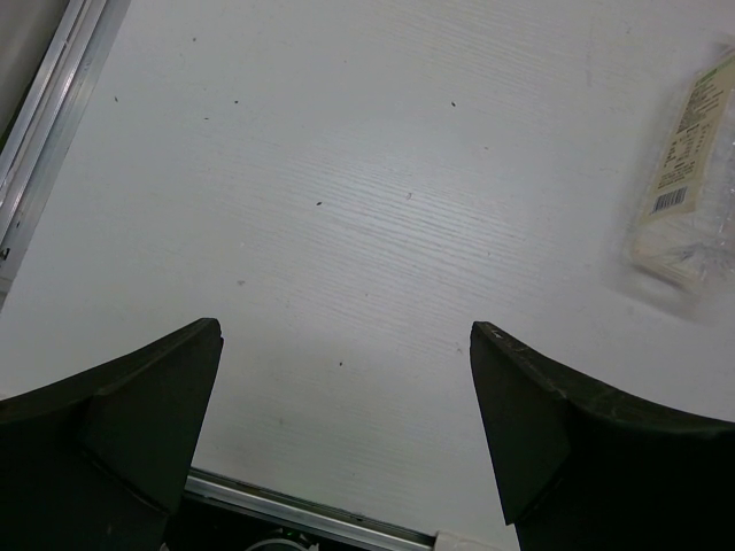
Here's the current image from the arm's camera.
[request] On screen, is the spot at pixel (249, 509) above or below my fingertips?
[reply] Below.
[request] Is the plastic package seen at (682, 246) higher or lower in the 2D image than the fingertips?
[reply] Higher.
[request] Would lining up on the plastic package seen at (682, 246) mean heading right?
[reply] Yes.
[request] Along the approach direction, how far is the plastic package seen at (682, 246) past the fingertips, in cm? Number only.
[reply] 13.6
